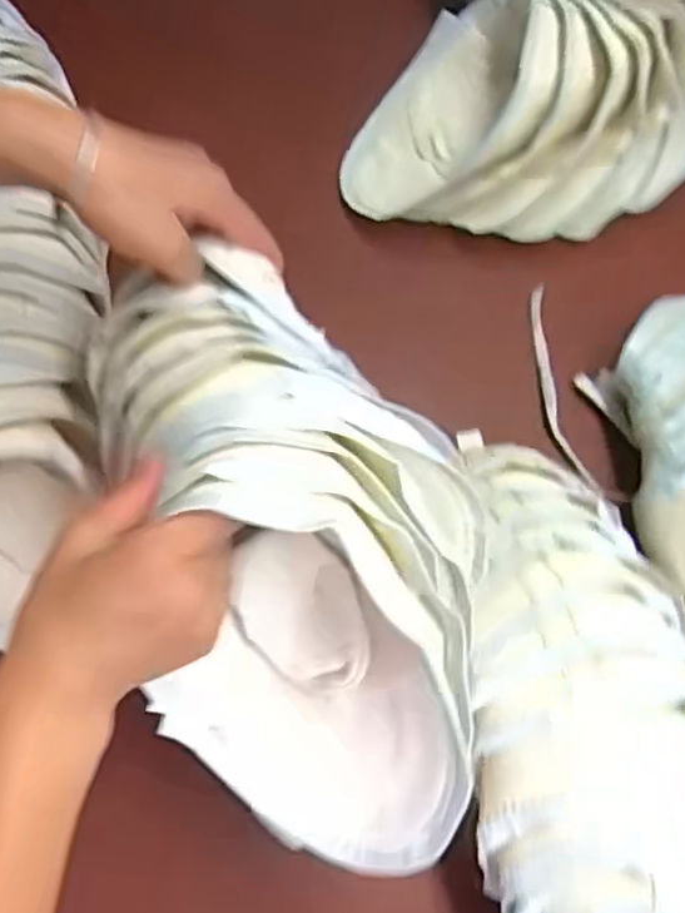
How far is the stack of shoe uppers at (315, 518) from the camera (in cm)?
41.5
